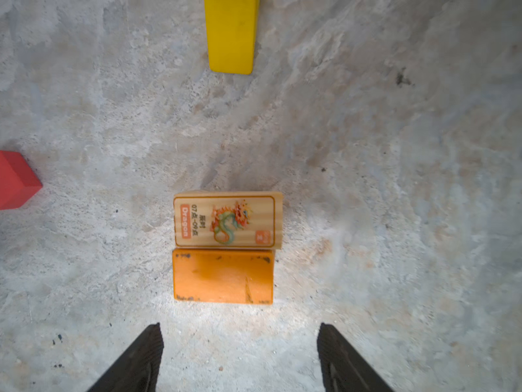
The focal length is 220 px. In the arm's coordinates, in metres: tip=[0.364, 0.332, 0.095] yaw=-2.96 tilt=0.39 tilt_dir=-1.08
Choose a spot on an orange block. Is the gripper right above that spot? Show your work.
Orange block: at (7, 179)
Where the gripper would land: (243, 301)
Gap right in the image ≈ -0.175 m
Gap up in the image ≈ 0.068 m
Image right, in the arm's axes = (cos(yaw), sin(yaw)) = (cos(-2.96), sin(-2.96)) = (-0.984, -0.181)
Image up, in the arm's axes = (-sin(yaw), cos(yaw)) = (0.181, -0.984)
Move = gap right × image right + gap up × image up = -0.175 × (-0.984, -0.181) + 0.068 × (0.181, -0.984) = (0.185, -0.035) m
Goal = tip + move = (0.364, 0.332) + (0.185, -0.035) = (0.549, 0.297) m
Distance to move = √(0.185² + (-0.035)²) = 0.188 m
Lined up (within 0.02 m)? 0.188 ≥ 0.02, so no
